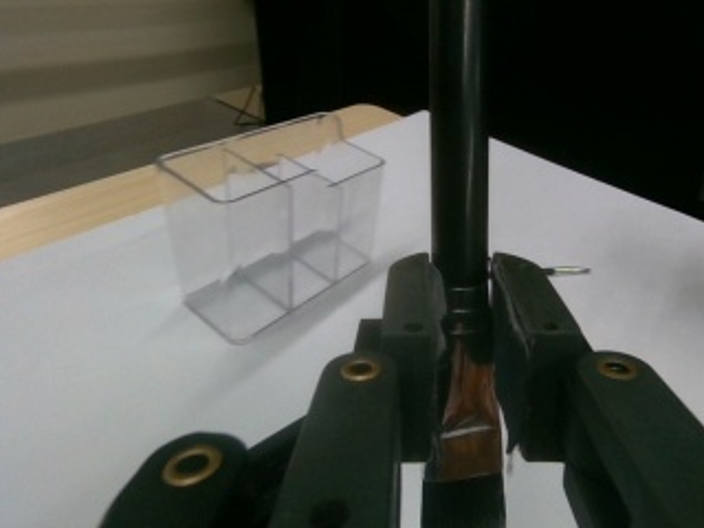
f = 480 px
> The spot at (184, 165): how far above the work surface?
9.3 cm
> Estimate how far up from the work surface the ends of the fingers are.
15.6 cm
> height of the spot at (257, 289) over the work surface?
3.5 cm
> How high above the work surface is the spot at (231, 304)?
3.3 cm
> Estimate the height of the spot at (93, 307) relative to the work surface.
0.0 cm
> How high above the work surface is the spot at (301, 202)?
8.2 cm
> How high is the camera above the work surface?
22.9 cm
